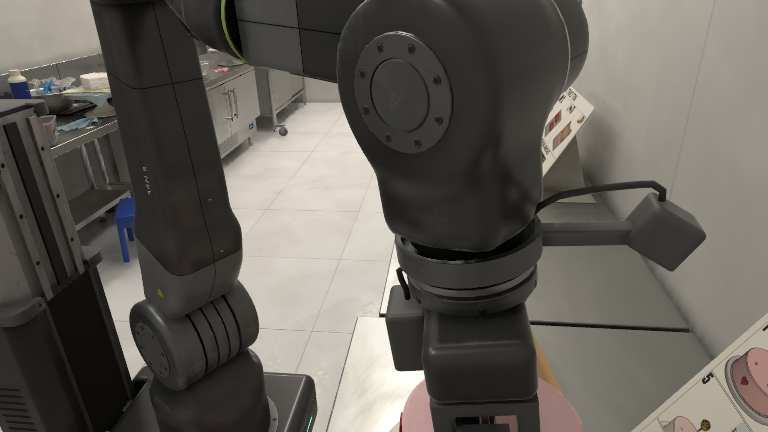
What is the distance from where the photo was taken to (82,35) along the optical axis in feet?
10.13

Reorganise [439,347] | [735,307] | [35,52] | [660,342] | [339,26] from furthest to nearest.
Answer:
[35,52], [660,342], [735,307], [339,26], [439,347]

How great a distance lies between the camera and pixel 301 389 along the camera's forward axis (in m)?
0.79

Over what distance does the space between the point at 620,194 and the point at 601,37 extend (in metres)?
0.51

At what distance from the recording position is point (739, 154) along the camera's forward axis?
2.546 feet

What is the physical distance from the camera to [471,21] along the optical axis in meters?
0.17

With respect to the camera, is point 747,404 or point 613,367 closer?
point 747,404

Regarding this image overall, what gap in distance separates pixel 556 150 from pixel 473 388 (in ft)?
4.20

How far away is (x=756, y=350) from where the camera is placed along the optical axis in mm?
541

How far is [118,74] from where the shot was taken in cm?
46.0

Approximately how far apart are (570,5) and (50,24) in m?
3.39

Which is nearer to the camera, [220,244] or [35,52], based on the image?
[220,244]

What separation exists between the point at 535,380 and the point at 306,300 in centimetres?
218.5

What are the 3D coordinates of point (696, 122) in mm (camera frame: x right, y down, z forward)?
(560, -168, 912)

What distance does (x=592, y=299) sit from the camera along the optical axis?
0.99 metres

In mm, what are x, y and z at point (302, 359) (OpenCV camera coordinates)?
(-315, 555, 1969)

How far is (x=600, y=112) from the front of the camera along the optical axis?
1.48 meters

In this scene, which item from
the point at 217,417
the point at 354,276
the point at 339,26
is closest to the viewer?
the point at 339,26

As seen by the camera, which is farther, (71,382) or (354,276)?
(354,276)

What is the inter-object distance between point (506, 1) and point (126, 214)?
2.77 metres

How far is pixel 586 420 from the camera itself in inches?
28.52

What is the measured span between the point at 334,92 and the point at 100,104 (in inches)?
151.15

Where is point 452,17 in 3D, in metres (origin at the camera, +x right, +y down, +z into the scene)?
(0.023, -0.066, 0.169)
